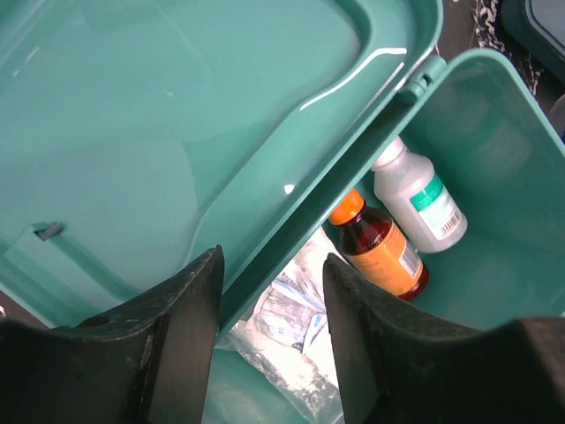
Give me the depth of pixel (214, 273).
12.7 centimeters
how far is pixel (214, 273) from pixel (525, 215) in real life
20.2 centimeters
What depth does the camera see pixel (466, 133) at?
21.1 centimeters
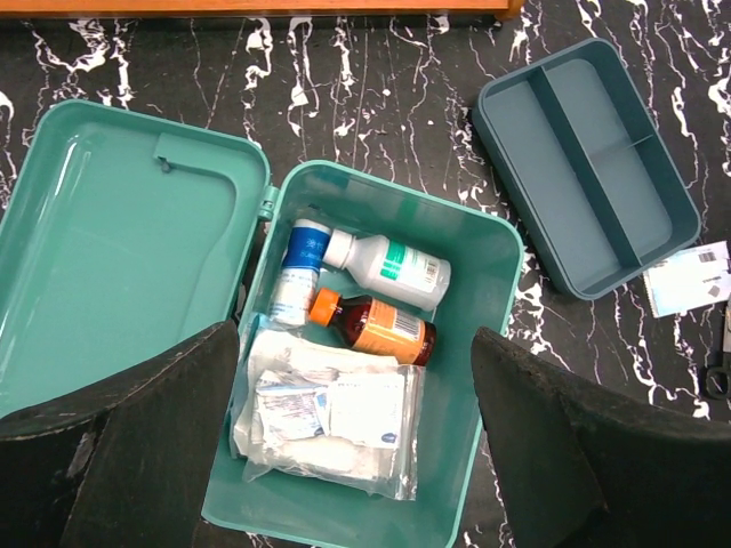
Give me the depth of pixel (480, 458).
39.6 centimeters
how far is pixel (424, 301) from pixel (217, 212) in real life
17.1 centimeters
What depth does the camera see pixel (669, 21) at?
46.3 centimeters
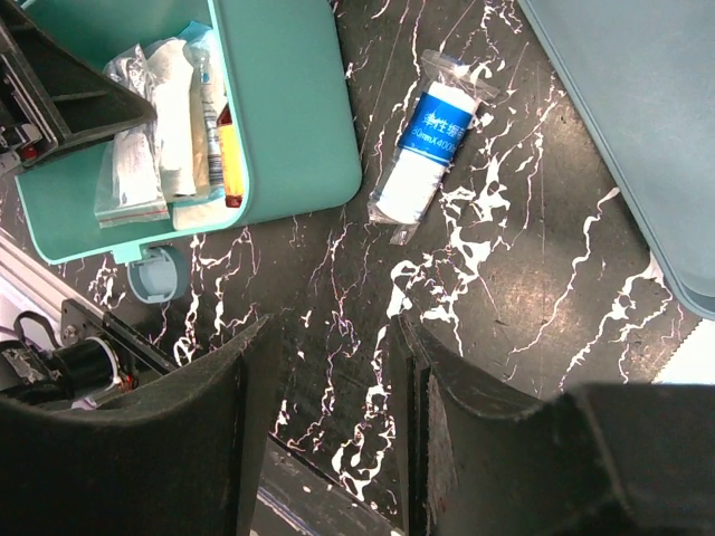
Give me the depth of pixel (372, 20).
28.7 centimeters
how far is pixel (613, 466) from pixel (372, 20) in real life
31.2 centimeters
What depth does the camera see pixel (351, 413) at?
36.2 centimeters
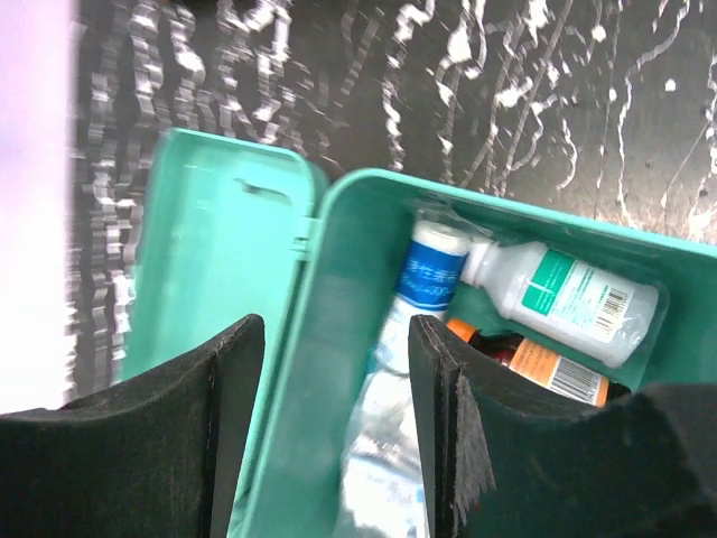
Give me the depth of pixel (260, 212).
27.3 centimeters
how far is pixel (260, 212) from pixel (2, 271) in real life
36.3 centimeters
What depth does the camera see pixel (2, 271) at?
45.5 centimeters
